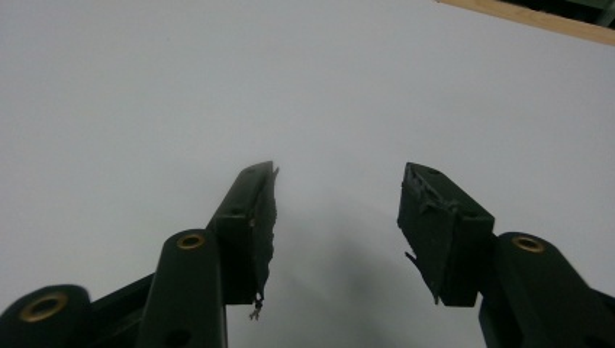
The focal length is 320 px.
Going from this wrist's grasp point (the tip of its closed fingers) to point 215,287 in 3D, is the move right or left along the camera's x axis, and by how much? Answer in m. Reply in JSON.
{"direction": "left", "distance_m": 0.025}

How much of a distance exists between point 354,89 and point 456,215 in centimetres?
17.6

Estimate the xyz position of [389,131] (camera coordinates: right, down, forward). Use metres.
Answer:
(0.055, -0.028, 0.209)

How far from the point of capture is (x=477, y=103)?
0.23 m

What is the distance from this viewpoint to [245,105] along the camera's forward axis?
0.705ft

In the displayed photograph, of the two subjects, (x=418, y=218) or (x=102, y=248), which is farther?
(x=102, y=248)

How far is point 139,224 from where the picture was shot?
0.16m

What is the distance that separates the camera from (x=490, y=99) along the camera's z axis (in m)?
0.24

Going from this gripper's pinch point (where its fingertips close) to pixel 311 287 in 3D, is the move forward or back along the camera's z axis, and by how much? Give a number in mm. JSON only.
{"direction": "forward", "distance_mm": 31}

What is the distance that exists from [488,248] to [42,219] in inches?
7.53

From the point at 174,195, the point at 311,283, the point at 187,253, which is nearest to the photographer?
the point at 187,253

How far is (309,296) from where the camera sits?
141 millimetres

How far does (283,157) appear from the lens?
0.620 ft

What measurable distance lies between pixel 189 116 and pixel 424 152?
15.2 cm

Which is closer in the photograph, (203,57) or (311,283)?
(311,283)

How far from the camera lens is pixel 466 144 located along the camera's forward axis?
206 mm

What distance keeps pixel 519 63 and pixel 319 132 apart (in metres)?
0.20

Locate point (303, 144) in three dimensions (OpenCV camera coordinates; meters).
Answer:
(-0.002, -0.018, 0.196)

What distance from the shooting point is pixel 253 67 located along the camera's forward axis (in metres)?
0.24

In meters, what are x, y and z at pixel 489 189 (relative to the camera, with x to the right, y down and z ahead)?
(0.107, 0.009, 0.185)

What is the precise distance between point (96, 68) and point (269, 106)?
132 millimetres

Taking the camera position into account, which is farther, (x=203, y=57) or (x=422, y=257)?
(x=203, y=57)

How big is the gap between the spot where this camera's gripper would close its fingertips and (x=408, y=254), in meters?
0.06

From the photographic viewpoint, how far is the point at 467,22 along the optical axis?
12.14 inches

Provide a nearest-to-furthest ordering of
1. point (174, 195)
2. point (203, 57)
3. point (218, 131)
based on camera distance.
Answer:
point (174, 195) < point (218, 131) < point (203, 57)

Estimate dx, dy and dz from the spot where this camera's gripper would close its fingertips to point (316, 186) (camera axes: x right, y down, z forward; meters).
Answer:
(-0.003, 0.001, 0.065)
